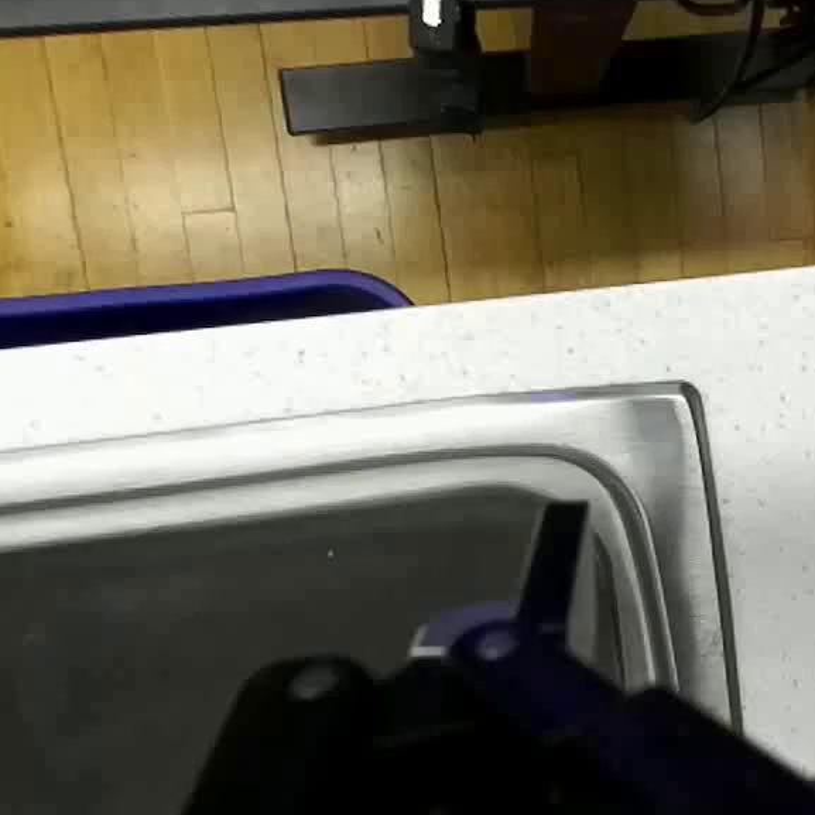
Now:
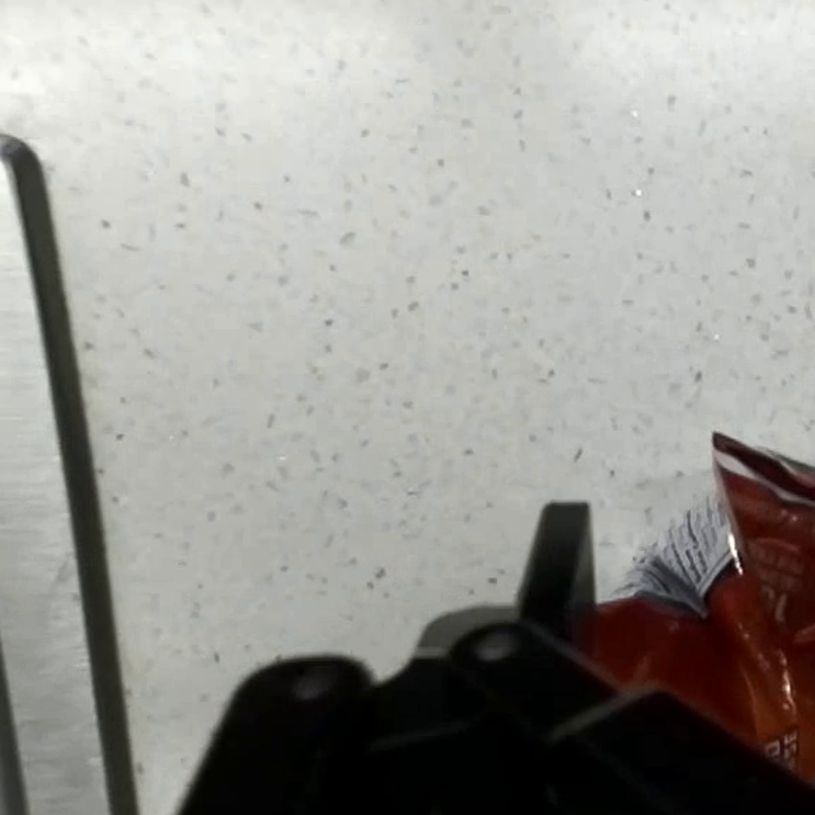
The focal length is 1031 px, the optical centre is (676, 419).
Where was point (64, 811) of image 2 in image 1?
hidden
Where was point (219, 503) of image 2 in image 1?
[799, 589]
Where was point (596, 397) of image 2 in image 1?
out of view
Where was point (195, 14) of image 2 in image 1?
[790, 301]
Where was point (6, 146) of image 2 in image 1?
[682, 386]
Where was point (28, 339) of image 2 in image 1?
[696, 500]
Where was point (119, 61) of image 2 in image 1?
[747, 331]
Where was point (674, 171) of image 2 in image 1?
out of view
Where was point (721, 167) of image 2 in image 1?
out of view
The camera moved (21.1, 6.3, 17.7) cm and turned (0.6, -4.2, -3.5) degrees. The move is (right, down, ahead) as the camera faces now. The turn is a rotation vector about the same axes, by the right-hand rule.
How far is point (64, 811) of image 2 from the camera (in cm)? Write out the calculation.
Same point in image 1: hidden, so can't triangulate
Depth by eye ~ 29.0 cm
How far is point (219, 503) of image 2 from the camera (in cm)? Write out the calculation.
Same point in image 1: (799, 589)
Lens distortion: small
Corrected for the turn = (799, 589) rotated by (-0.6, 4.2, 3.5) degrees = (866, 612)
Shift in x = 866 - 219 = 647 px
Pixels from centre = 866 - 676 = 190 px
Depth = (focal length * move right - pixels from centre * move ahead) / shift = (1031 * 21.1 - 190 * 17.7) / 647 = (21754.1 - 3363) / 647 = 18391.1 / 647 = 28.4 cm
